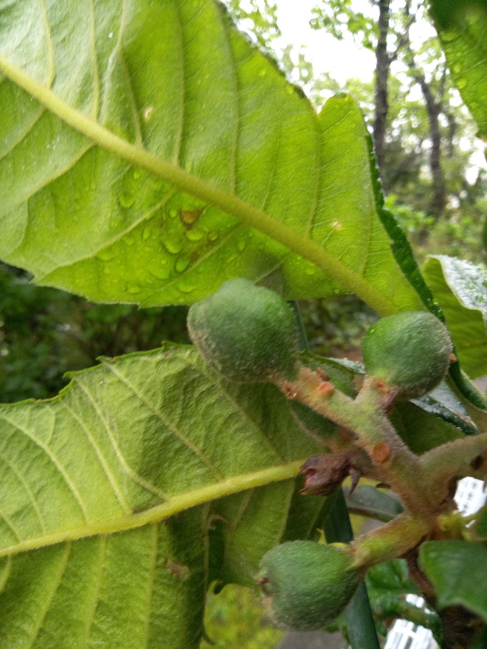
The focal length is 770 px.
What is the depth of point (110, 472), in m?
0.17
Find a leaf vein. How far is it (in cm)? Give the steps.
Location: (169, 424)
Edge pixels: (110, 364), (223, 479)
Apparent span = √((223 - 110)² + (479 - 364)²) = 161 px
True span ≈ 3.5 cm
Depth = focal length · true span / apparent span = 770 · 3.5 / 161 = 16.7 cm
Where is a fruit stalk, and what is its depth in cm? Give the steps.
Location: (366, 435)
Edge pixels: (299, 371), (430, 503)
Apparent span = √((430 - 299)² + (503 - 371)²) = 186 px
True span ≈ 3.3 cm
Depth = focal length · true span / apparent span = 770 · 3.3 / 186 = 13.7 cm
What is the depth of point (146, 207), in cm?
16.4
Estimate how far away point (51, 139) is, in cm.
16.3
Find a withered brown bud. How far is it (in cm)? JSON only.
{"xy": [328, 473], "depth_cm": 14.5}
